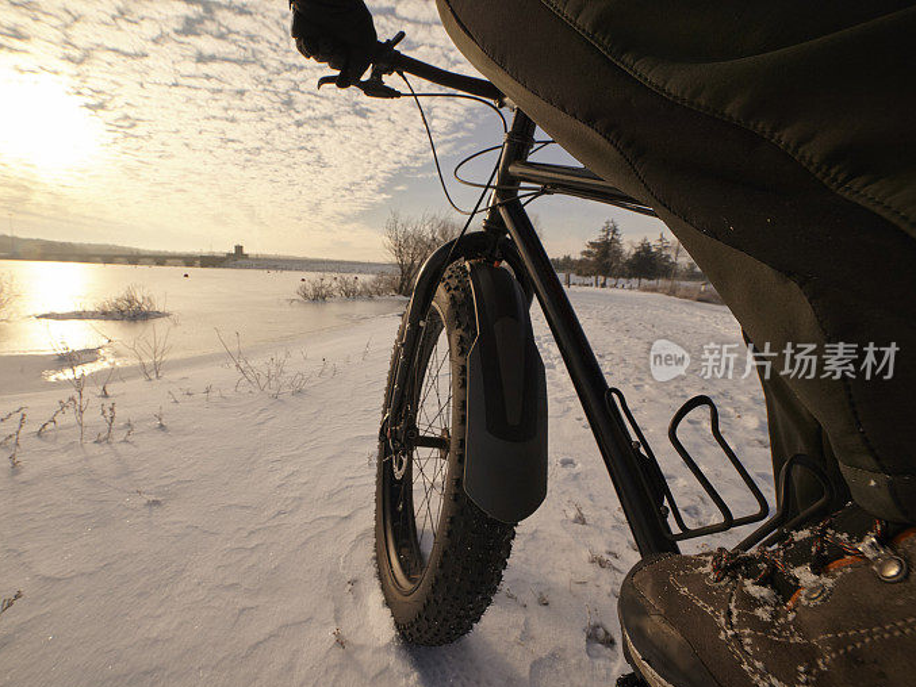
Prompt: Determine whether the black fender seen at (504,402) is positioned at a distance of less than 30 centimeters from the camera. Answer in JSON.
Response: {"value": false}

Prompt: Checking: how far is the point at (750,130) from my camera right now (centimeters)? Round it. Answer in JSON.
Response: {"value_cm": 36}

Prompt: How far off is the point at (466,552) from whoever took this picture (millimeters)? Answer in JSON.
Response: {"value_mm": 679}

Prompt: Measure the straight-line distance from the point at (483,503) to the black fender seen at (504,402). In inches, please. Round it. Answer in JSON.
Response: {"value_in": 6}

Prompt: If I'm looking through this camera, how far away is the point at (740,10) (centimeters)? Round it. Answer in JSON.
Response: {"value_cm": 37}

